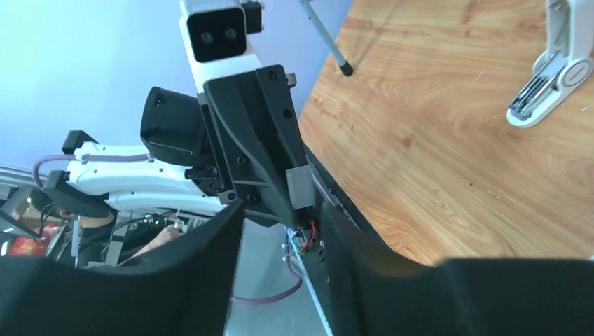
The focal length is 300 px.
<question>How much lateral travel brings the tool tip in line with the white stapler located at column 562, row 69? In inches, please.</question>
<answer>right 8.4</answer>
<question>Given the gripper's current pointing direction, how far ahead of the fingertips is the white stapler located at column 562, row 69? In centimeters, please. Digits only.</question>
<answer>12.6</answer>
